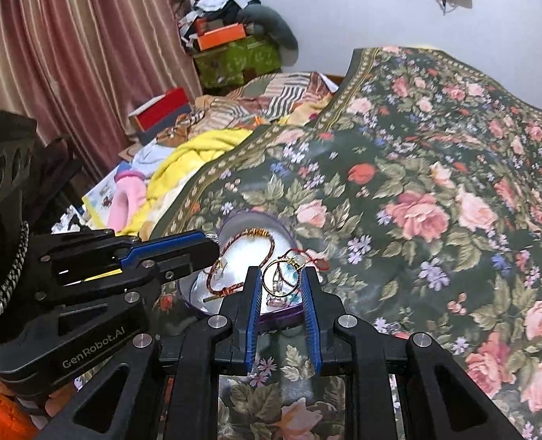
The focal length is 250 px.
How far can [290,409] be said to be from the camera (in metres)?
0.13

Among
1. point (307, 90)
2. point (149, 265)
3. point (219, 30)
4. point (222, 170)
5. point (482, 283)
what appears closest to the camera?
point (149, 265)

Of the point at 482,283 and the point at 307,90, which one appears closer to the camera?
the point at 482,283

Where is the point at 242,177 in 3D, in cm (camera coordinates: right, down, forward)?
(-3.3, -5.0, 28.7)

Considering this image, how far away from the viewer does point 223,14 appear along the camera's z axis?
1055mm

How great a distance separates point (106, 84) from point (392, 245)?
1.76 metres

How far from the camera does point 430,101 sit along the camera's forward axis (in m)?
0.44

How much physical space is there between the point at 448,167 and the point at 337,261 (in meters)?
0.17

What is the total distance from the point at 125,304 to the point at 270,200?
0.659ft

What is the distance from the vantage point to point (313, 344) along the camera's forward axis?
73 mm

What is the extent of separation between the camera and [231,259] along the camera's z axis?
7.85 inches

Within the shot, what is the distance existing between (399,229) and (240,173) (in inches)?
7.50

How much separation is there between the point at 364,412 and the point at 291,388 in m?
0.13

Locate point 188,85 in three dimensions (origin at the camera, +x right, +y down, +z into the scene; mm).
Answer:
(-593, -954, 1488)

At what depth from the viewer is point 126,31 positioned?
105.2 cm

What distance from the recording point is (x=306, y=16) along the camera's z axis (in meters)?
1.14

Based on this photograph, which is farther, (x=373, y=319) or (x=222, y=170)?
(x=222, y=170)

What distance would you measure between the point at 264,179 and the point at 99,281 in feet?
0.72

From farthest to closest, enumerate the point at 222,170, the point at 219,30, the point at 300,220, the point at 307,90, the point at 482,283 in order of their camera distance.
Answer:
the point at 219,30
the point at 307,90
the point at 222,170
the point at 300,220
the point at 482,283

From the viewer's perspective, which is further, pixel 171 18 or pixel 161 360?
pixel 171 18

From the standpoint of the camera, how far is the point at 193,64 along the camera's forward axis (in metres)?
1.41

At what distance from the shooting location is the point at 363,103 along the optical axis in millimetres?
440

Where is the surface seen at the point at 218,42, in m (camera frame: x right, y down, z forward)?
(-0.315, -1.033, 1.134)
